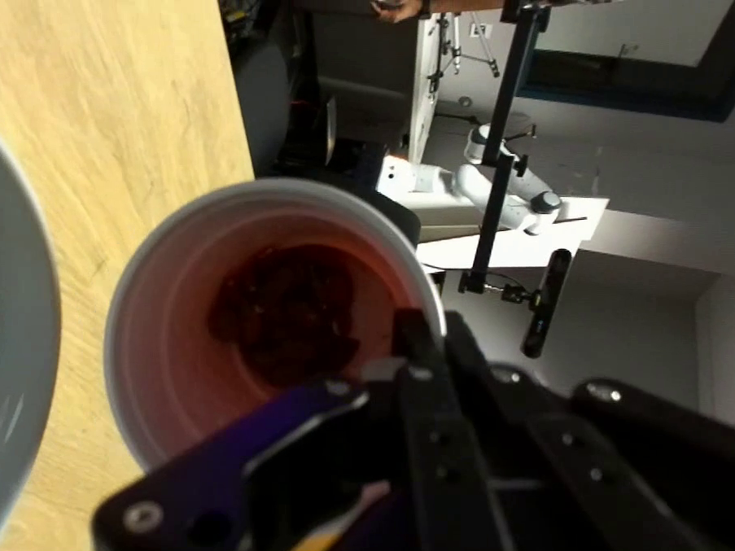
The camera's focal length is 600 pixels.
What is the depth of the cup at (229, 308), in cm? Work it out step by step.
Actual size: about 9.6 cm
Endpoints: (105, 365), (400, 230)
Size in the image = sqrt((400 - 105)^2 + (365 - 230)^2) = 324 px
Distance = focal length * actual size / size in the image = 600 * 9.6 / 324 = 17.8 cm
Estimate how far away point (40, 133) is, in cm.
26.4
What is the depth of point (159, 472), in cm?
9.5
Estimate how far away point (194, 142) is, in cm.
40.3
